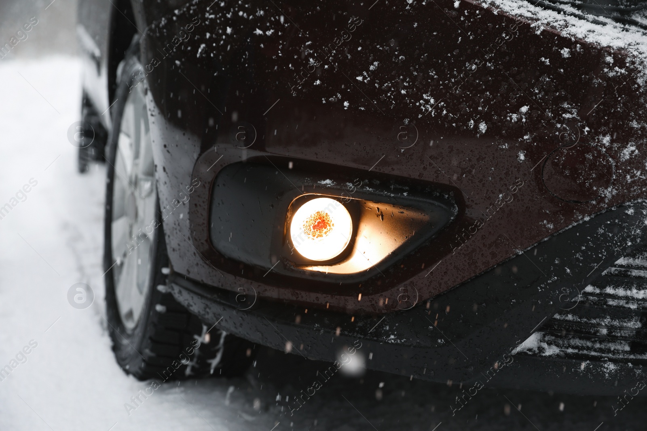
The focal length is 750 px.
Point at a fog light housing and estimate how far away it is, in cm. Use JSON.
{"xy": [321, 229], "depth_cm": 112.6}
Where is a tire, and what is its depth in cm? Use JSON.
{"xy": [147, 292], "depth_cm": 132.4}
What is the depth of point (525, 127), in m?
1.052
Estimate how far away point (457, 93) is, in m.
1.048
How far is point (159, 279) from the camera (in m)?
1.298
